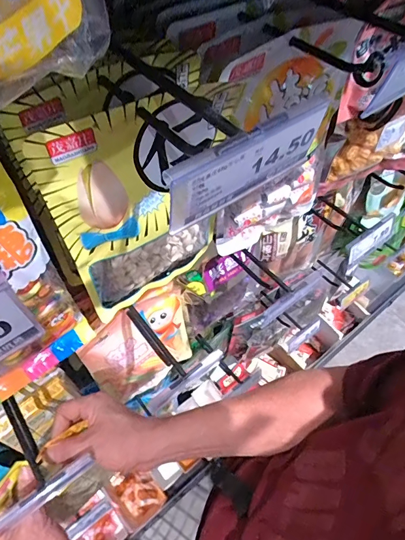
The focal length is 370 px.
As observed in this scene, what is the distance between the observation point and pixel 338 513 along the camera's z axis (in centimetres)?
30.9

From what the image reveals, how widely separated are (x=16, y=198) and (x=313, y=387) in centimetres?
33.3

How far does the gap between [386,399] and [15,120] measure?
38.2 cm

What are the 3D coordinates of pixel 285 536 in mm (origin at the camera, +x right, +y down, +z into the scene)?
(72, 230, 323)

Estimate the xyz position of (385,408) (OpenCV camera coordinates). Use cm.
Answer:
(16.3, 12.3, 33.3)

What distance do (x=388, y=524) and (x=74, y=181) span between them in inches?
13.00

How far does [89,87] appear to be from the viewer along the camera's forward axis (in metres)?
0.286

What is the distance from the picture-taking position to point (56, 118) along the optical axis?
286 millimetres

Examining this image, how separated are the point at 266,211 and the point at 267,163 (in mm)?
257

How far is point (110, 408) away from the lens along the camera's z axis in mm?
402

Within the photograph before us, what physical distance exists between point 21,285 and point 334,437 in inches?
12.45

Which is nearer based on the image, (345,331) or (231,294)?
(231,294)

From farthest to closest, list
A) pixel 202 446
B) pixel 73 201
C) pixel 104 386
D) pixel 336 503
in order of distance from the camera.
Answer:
pixel 104 386 → pixel 202 446 → pixel 336 503 → pixel 73 201

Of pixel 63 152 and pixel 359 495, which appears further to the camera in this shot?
pixel 359 495

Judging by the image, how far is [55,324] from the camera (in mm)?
352

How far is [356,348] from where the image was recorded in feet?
4.972

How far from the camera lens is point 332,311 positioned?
1.344 m

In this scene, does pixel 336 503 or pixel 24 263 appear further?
pixel 336 503

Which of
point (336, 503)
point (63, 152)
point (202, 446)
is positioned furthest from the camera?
point (202, 446)

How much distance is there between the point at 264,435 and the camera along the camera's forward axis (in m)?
0.394

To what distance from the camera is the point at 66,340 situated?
0.394 m

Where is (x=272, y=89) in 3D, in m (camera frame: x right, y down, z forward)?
(0.064, -0.166, 0.346)

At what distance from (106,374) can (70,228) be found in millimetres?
330
